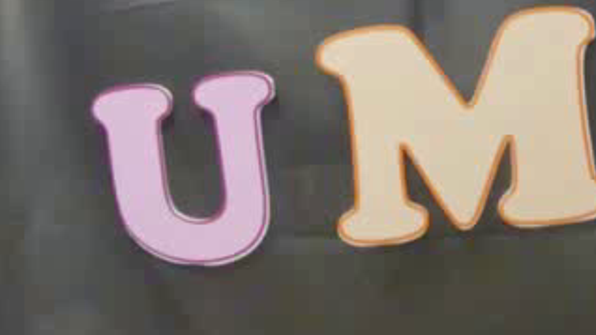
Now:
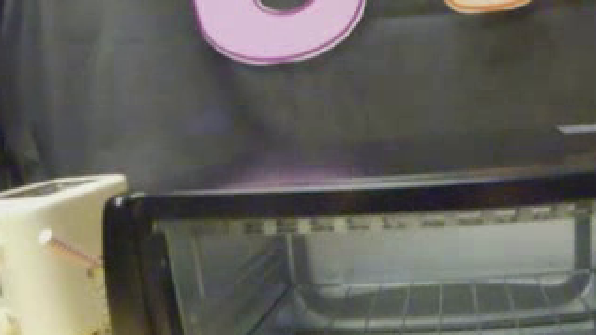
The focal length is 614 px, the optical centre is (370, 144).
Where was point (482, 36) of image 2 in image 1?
[380, 260]
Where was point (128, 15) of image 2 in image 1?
[56, 203]
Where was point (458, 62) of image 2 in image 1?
[358, 282]
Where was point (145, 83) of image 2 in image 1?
[75, 267]
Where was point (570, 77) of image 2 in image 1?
[464, 303]
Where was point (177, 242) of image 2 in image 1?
out of view
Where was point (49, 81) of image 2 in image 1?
out of view
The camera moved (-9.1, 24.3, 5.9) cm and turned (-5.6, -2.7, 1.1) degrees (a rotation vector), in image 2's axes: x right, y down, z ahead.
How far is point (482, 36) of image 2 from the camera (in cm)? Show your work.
Match in image 1: (380, 260)
Lens distortion: too large to triangulate
Depth by eye ~ 71.9 cm
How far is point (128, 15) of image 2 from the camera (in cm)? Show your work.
Match in image 1: (56, 203)
Lens distortion: too large to triangulate
Depth by eye ~ 82.9 cm
